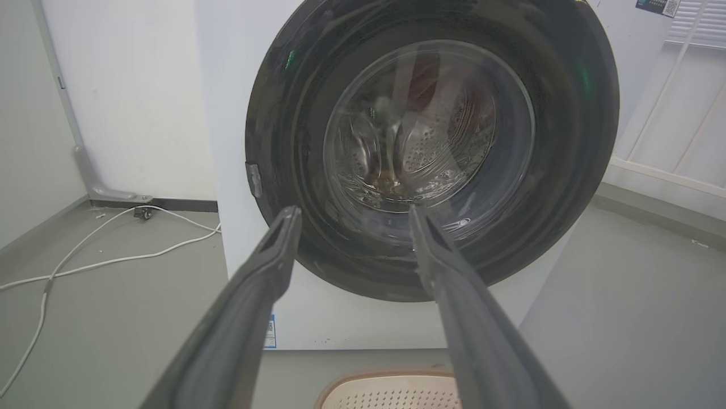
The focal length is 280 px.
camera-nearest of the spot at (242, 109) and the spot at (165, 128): the spot at (242, 109)
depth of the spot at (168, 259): 85.6 centimeters
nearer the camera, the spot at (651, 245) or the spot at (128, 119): the spot at (128, 119)
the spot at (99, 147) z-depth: 98.4 centimeters
